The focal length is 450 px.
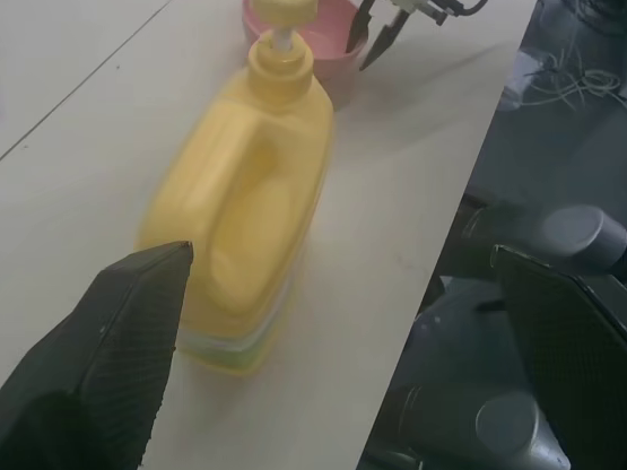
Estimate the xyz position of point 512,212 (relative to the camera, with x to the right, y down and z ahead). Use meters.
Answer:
(0.245, -0.027, 0.549)

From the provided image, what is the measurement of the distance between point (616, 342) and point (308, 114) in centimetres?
16.4

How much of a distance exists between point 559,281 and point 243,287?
118mm

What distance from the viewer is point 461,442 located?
44.4 centimetres

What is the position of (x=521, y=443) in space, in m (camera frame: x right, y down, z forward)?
(0.183, 0.184, 0.395)

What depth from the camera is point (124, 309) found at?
6.8 centimetres

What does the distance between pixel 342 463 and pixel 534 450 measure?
0.184 metres

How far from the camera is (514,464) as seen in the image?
0.392 m

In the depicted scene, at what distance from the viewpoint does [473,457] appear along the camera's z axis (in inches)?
16.69

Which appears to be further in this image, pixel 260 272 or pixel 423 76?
pixel 423 76

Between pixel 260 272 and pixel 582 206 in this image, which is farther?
pixel 582 206

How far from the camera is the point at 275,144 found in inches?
7.66

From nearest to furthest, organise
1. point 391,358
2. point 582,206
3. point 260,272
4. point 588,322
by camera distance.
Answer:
1. point 588,322
2. point 260,272
3. point 391,358
4. point 582,206

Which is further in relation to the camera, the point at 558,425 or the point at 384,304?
the point at 384,304

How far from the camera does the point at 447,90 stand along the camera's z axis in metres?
0.481

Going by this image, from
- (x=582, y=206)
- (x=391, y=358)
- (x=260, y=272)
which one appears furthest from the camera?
(x=582, y=206)

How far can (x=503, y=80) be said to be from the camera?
1.640ft

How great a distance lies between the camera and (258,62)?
19.0 centimetres

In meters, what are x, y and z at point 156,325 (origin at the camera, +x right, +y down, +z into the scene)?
(-0.028, 0.016, 0.080)

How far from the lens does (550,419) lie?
0.079m

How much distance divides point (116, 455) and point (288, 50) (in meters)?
0.166

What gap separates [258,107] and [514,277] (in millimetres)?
137
